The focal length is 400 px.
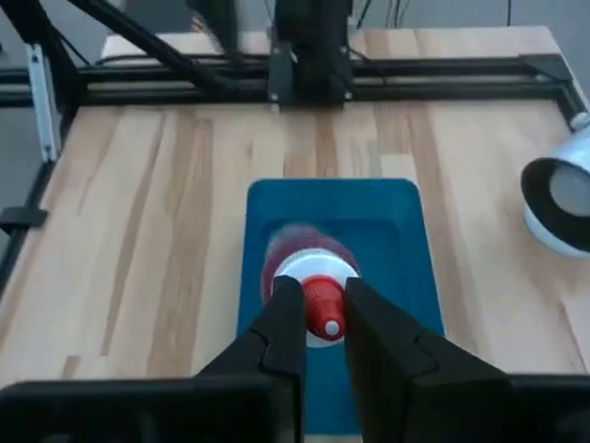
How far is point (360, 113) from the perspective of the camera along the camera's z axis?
58.9cm

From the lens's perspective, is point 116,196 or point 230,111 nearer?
point 116,196

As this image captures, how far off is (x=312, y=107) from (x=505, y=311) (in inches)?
14.75

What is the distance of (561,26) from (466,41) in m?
1.939

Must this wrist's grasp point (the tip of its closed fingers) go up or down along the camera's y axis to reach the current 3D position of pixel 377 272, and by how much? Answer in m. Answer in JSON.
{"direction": "down", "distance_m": 0.039}

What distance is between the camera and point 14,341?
0.418 m

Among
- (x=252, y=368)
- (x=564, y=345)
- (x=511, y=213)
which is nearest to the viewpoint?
(x=252, y=368)

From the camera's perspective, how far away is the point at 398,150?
21.68 inches

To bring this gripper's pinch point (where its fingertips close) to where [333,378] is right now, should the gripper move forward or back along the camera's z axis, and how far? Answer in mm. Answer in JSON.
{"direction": "forward", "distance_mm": 285}

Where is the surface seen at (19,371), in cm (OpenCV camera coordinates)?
(-28.8, 15.6, 40.1)

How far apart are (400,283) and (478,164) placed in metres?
0.214

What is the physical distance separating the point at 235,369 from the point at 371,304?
3.8 cm

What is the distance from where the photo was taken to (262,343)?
0.224ft

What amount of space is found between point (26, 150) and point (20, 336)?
1.240ft

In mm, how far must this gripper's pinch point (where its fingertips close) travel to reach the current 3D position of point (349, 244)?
369

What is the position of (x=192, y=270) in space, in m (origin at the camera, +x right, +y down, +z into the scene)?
(-0.120, 0.057, 0.460)

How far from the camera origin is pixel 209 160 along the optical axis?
54.7 cm

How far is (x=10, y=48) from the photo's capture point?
2.063 metres

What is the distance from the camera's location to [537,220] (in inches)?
18.53

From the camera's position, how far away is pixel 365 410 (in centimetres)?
8.3

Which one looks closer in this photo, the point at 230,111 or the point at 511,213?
the point at 511,213

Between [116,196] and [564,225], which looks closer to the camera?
[564,225]

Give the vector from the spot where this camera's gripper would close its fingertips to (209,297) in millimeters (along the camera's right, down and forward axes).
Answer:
(-103, 65, 333)

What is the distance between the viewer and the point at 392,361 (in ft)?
0.219

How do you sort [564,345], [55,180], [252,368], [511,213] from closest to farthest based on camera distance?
[252,368]
[564,345]
[511,213]
[55,180]

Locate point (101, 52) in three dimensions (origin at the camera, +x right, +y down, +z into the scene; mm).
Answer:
(-329, -288, 664)

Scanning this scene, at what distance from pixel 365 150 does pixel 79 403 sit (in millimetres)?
542
